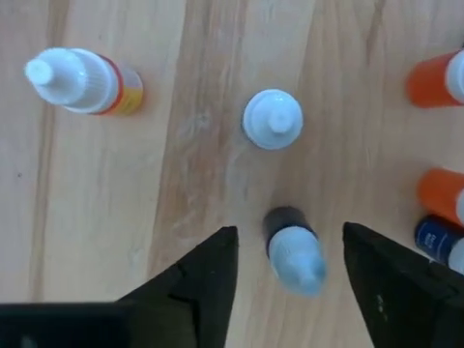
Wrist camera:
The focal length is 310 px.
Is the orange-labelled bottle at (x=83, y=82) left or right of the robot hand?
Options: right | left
left
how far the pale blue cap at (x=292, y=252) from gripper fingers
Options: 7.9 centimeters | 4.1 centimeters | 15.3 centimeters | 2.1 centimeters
2.1 centimeters
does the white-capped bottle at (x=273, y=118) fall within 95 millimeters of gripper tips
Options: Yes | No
Yes
